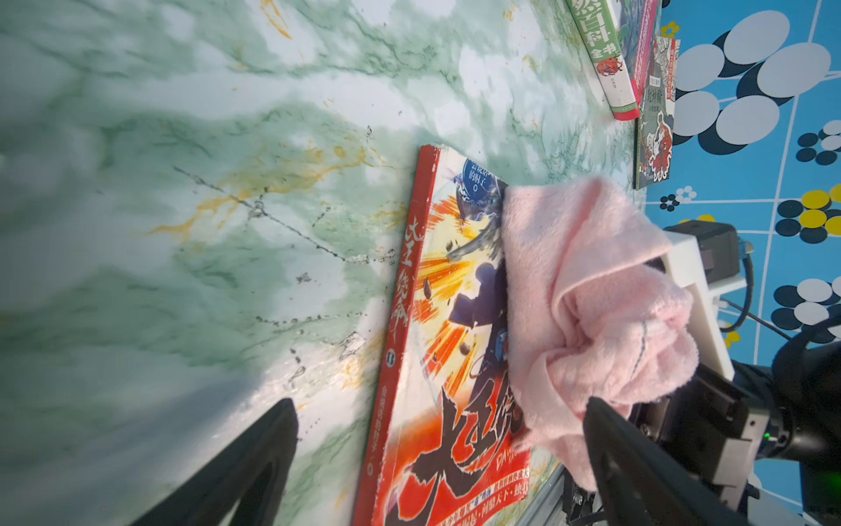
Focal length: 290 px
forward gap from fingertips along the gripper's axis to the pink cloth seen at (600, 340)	5 cm
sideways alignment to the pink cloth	right 8 cm
